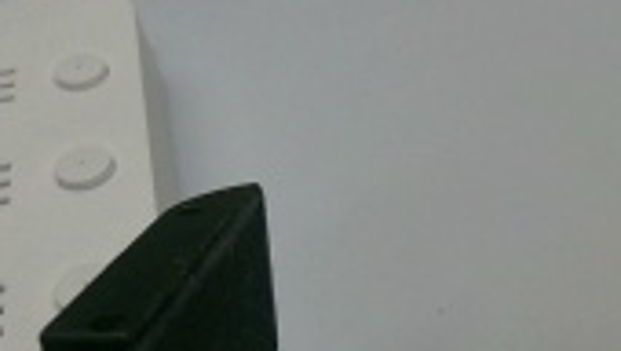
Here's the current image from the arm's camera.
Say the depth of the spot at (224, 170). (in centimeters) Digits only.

26.3

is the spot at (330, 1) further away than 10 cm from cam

yes

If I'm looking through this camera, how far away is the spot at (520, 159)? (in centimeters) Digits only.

25.0

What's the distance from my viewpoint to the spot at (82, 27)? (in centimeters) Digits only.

26.8

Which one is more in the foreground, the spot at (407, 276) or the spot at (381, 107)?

spot at (407, 276)

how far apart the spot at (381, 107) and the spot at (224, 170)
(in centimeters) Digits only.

5.7

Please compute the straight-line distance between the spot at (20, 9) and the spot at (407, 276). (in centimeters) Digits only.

15.2

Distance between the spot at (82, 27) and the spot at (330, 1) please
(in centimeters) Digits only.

10.0

